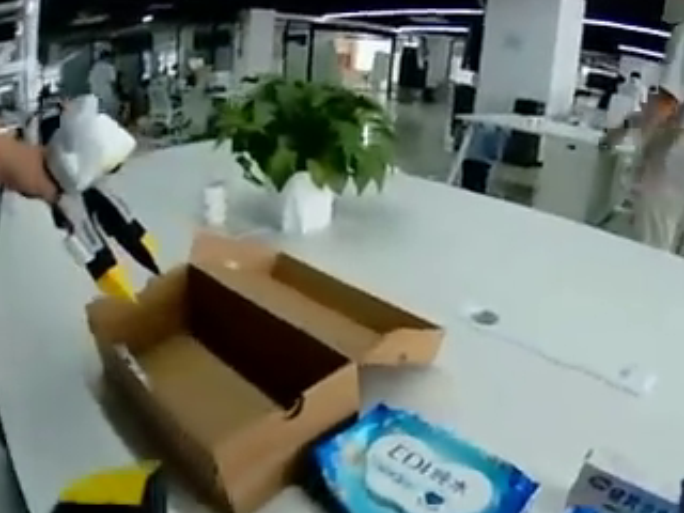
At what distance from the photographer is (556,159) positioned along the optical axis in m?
3.002

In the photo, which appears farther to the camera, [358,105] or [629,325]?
[358,105]

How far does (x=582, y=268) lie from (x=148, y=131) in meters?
5.997

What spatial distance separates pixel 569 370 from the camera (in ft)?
1.611

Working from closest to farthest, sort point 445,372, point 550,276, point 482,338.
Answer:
point 445,372 → point 482,338 → point 550,276

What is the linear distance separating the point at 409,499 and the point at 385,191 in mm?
970

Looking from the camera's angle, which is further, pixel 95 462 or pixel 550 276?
pixel 550 276

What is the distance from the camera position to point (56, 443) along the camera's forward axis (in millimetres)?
373

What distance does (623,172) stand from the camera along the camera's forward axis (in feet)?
9.788

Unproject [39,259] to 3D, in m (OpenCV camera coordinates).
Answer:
(-0.633, 0.001, 0.781)

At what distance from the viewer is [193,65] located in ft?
19.970

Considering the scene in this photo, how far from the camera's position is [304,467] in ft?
1.174

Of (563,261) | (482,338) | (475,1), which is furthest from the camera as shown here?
(475,1)

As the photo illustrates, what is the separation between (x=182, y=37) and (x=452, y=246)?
657.1 centimetres

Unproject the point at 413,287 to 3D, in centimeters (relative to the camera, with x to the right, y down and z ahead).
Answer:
(11.2, 4.9, 69.9)

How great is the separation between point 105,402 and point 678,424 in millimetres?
649

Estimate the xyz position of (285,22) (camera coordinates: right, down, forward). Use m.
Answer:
(-0.962, -3.459, 6.047)

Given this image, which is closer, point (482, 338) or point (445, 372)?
point (445, 372)

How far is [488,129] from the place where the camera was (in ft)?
14.295

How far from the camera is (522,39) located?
4929mm

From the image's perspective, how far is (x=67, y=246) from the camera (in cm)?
37.5

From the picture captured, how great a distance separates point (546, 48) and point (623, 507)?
578.1 cm

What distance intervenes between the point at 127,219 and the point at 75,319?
0.852ft
